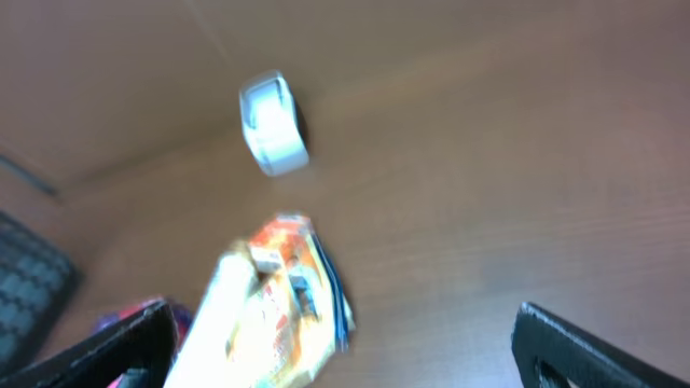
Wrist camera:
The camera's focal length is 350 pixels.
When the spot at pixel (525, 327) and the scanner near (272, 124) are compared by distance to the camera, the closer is the spot at pixel (525, 327).
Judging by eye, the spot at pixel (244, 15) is 0.590 m from the camera.
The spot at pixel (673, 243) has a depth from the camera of 0.295 m.
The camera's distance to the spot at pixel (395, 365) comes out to 0.322 m.
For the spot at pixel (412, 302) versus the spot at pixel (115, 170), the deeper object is the spot at pixel (115, 170).
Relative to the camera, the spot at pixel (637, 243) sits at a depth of 0.305 m.
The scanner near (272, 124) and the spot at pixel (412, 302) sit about 0.360 m from each other.
